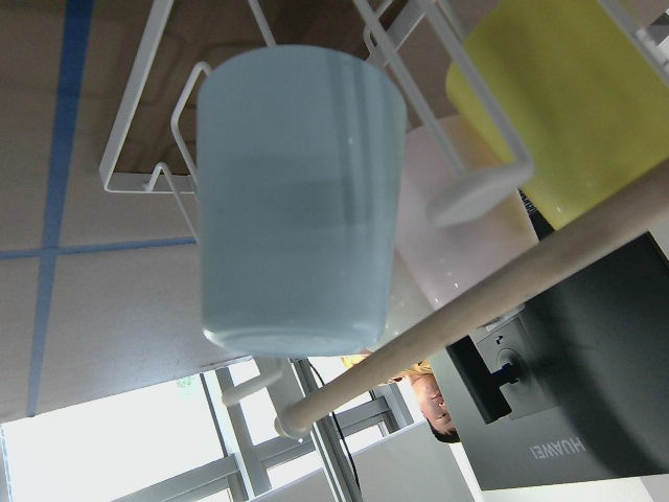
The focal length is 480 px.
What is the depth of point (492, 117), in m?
0.12
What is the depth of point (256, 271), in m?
0.13
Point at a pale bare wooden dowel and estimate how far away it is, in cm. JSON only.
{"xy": [628, 213], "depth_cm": 12.8}
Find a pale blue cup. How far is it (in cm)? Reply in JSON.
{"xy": [300, 122], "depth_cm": 13.0}
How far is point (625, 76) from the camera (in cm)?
15.7
